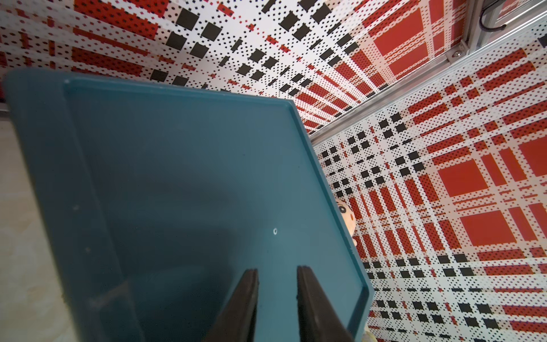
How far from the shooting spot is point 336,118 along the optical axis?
2.012 ft

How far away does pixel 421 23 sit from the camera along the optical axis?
0.334 m

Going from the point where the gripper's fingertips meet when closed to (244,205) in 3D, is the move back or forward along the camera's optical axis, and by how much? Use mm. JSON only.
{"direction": "forward", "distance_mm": 25}

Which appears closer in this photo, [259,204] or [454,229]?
[259,204]

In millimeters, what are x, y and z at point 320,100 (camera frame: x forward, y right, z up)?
(487, 118, 162)

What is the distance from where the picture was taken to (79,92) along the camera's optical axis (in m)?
0.082

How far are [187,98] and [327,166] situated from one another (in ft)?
2.018

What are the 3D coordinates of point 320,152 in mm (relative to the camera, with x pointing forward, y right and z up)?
(696, 168, 54)

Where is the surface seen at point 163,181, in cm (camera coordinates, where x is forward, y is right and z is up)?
(9.2, -5.3, -0.6)

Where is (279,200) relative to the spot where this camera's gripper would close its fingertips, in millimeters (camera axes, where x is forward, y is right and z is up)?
(49, 4, 28)

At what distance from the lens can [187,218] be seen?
0.306ft

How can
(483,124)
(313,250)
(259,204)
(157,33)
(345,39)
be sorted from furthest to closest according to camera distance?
(483,124)
(345,39)
(157,33)
(313,250)
(259,204)

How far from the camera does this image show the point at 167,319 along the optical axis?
2.93 inches

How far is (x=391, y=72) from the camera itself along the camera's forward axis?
45.7 cm

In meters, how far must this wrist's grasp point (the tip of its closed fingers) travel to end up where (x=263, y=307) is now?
0.022

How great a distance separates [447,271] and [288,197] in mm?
587

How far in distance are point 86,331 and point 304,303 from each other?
0.073 meters

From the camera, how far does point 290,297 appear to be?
119 millimetres

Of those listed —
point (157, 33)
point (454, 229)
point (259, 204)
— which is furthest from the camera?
point (454, 229)

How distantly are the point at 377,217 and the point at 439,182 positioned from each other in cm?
18.0

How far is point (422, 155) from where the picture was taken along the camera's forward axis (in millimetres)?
505

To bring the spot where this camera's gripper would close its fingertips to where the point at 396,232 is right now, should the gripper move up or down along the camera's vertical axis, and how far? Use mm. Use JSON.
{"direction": "down", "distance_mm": 123}

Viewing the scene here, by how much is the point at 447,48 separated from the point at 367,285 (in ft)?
1.730

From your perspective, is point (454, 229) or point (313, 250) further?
point (454, 229)

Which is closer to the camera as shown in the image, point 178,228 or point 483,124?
point 178,228

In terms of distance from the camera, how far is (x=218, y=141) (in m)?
0.124

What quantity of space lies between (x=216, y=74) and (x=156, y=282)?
0.307m
